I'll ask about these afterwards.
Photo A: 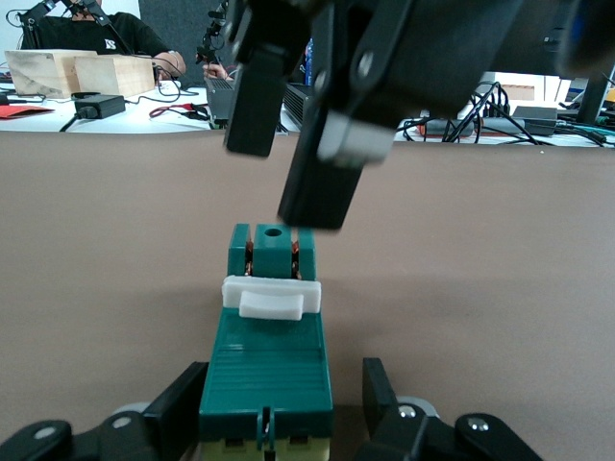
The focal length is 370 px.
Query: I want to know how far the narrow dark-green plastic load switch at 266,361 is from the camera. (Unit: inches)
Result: 5.1 inches
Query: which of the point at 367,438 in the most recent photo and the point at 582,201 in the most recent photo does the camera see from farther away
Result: The point at 582,201 in the most recent photo
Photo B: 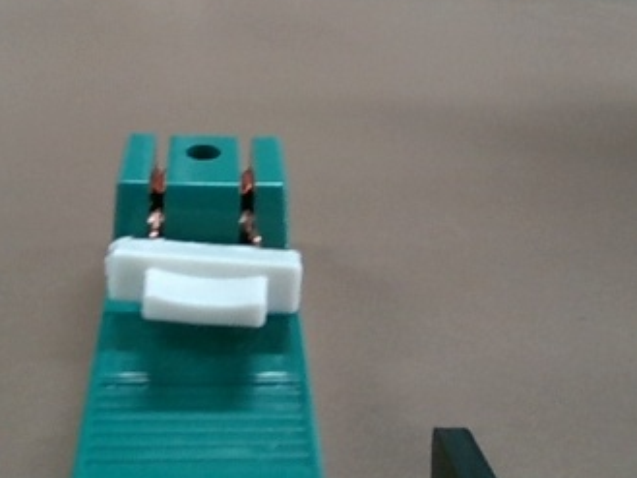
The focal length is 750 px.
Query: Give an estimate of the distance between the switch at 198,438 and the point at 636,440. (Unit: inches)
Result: 4.2 inches
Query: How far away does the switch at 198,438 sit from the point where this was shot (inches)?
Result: 5.2 inches
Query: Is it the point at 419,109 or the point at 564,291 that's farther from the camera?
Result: The point at 419,109
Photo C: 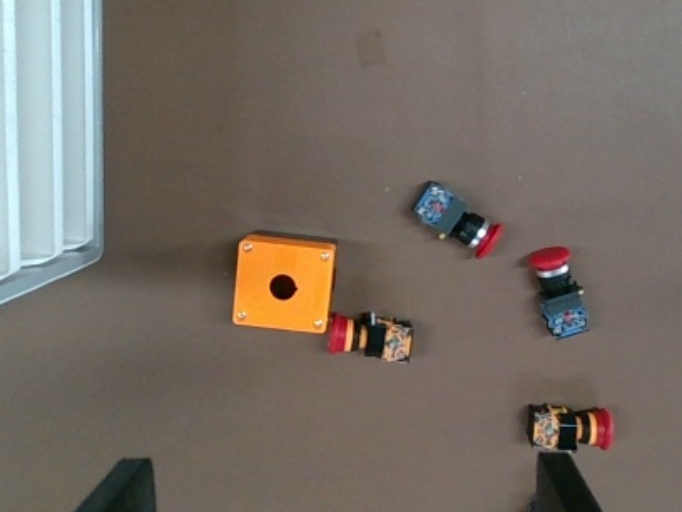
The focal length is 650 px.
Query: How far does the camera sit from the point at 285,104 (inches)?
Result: 22.5 inches
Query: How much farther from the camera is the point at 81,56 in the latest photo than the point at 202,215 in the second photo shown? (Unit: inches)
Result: 14.7 inches
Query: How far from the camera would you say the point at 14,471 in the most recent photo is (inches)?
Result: 25.5 inches
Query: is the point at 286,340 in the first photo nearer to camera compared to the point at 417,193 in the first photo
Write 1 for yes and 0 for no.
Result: 1
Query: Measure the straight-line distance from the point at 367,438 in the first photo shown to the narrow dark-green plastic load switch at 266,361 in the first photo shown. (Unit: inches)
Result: 1.9 inches
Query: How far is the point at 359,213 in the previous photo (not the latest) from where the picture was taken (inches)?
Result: 10.1 inches
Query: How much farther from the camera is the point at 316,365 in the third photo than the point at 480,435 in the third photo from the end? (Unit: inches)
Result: 20.3 inches
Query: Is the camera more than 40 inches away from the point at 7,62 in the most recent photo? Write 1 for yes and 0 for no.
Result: 0
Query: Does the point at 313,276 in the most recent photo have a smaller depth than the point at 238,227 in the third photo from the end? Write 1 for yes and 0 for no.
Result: 0
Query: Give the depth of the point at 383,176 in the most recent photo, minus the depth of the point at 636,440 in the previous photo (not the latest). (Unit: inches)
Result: 15.6 inches
